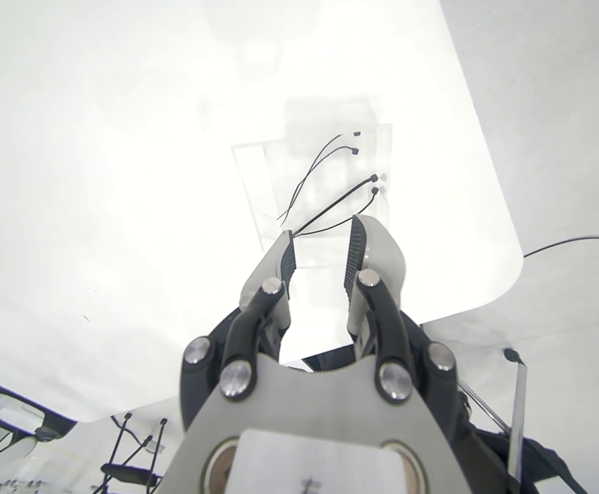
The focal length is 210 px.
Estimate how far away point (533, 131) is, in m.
0.709
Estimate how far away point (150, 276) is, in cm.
25.0
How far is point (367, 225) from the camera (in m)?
0.111
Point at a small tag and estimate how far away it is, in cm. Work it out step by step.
Pixel: (271, 462)
Edge pixels: (233, 461), (402, 461)
Size in the image = 402 - 233 = 169 px
True size ≈ 3.5 cm
Depth = focal length × true size / size in the image = 210 × 3.5 / 169 = 4.3 cm
